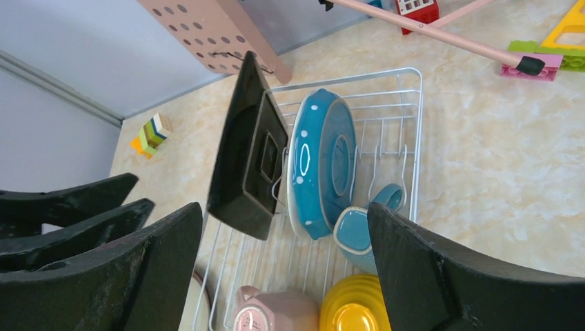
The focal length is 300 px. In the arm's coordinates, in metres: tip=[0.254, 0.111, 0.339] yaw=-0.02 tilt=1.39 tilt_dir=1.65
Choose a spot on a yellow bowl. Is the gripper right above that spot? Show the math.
Yellow bowl: at (352, 307)
Spot straight below the gripper: (400, 283)
Error right in the picture ~ -0.046 m
Error up in the picture ~ -0.032 m
Picture right, in the arm's axes = (cos(yaw), sin(yaw)) = (cos(-0.02), sin(-0.02)) = (1.000, -0.020)
Picture up, in the arm's axes = (-sin(yaw), cos(yaw)) = (0.020, 1.000)
Move = error right * picture right + error up * picture up = -0.046 * (1.000, -0.020) + (-0.032) * (0.020, 1.000) = (-0.047, -0.031) m
Goal = tip + move = (0.254, 0.111) + (-0.047, -0.031) = (0.207, 0.080) m
Distance to move = sqrt((-0.047)**2 + (-0.031)**2) = 0.056 m
Lined up (within 0.02 m)? 0.056 >= 0.02, so no
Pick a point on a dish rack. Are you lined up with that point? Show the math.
Dish rack: at (289, 262)
Spot straight below the gripper: (400, 283)
Error right in the picture ~ -0.169 m
Error up in the picture ~ 0.042 m
Picture right, in the arm's axes = (cos(yaw), sin(yaw)) = (cos(-0.02), sin(-0.02)) = (1.000, -0.020)
Picture up, in the arm's axes = (-sin(yaw), cos(yaw)) = (0.020, 1.000)
Move = error right * picture right + error up * picture up = -0.169 * (1.000, -0.020) + 0.042 * (0.020, 1.000) = (-0.168, 0.045) m
Goal = tip + move = (0.254, 0.111) + (-0.168, 0.045) = (0.086, 0.156) m
Distance to move = sqrt((-0.168)**2 + 0.045**2) = 0.174 m
Lined up (within 0.02 m)? 0.174 >= 0.02, so no
